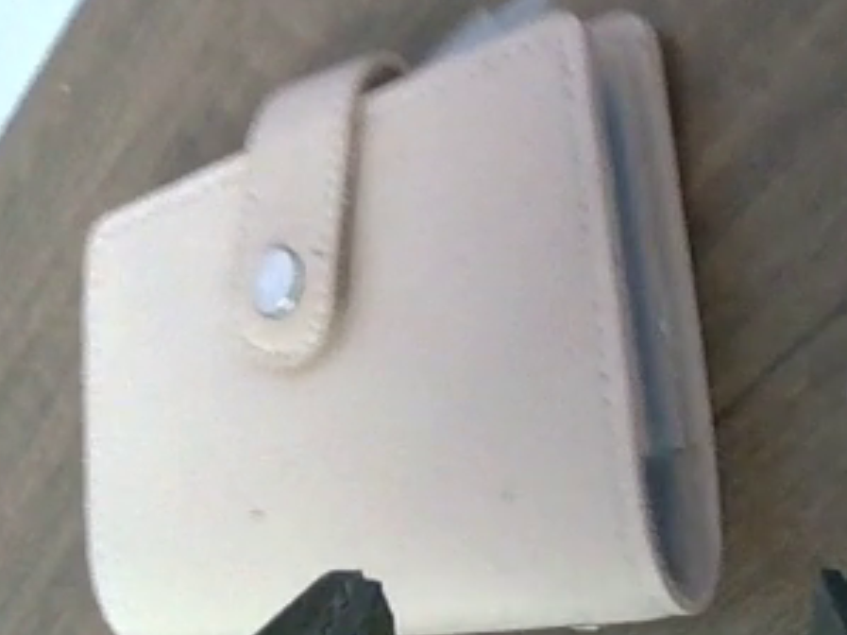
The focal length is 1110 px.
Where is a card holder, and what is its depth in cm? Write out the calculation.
Pixel: (398, 341)
Endpoints: (370, 57), (411, 634)
Apparent span = sqrt((411 - 370)^2 + (634 - 57)^2) = 578 px
Real span: about 8.1 cm
Distance = focal length * real span / apparent span = 1110 * 8.1 / 578 = 15.6 cm
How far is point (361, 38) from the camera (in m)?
0.19
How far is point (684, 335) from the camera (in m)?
0.14
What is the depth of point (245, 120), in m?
0.20
